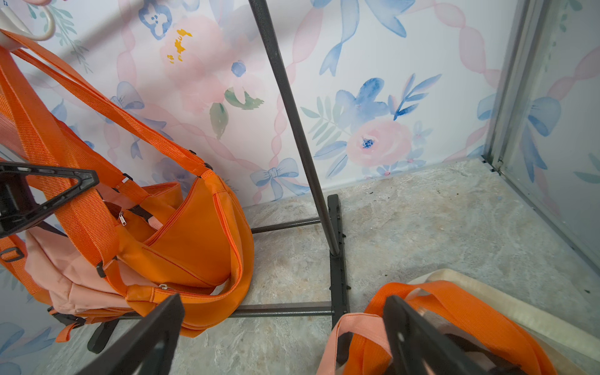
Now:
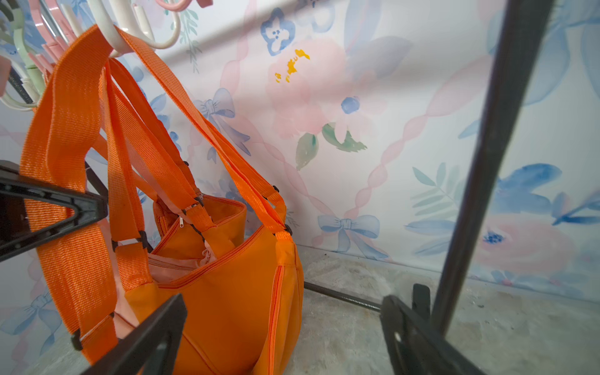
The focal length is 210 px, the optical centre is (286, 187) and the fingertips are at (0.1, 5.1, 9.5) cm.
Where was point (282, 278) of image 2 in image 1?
[220, 201]
